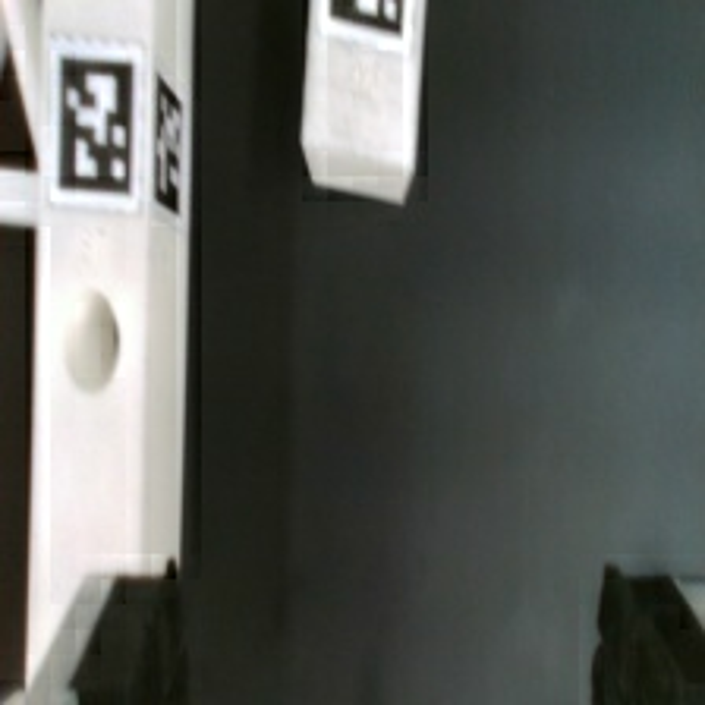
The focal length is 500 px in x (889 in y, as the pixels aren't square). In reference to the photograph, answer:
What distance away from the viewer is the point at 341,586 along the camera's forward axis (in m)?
0.163

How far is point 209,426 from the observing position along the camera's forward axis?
164mm

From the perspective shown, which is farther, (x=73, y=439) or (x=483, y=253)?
(x=483, y=253)

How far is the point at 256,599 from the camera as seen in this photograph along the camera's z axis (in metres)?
0.163

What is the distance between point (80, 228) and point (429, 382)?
105 mm

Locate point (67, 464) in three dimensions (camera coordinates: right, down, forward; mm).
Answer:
(-77, 18, 133)

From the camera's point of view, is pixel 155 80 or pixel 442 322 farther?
pixel 442 322

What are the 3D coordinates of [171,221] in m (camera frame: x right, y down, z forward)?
(-0.056, -0.021, 0.150)

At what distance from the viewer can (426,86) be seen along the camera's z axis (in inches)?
6.45

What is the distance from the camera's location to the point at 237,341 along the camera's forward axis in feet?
0.538

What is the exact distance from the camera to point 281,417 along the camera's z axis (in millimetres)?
164

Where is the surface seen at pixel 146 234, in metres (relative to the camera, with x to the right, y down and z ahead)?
(-0.057, -0.017, 0.135)

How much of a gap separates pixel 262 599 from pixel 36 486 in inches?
2.65

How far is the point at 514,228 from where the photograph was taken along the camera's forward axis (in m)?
0.163

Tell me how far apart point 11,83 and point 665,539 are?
0.229 m

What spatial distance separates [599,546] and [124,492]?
0.145 meters

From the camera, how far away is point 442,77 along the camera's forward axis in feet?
0.537

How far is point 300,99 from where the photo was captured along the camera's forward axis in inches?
6.46

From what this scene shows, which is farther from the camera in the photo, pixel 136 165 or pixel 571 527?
pixel 571 527

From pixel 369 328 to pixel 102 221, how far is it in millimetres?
80

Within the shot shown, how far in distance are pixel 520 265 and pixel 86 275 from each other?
13.0 cm
